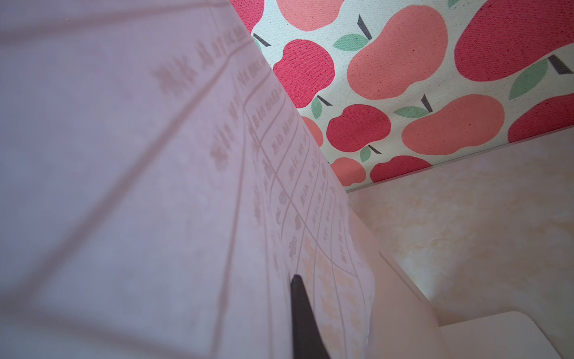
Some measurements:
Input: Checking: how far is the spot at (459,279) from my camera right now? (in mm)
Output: 365 millimeters
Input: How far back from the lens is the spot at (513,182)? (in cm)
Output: 36.4 centimeters
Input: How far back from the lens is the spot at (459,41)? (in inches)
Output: 13.0 inches
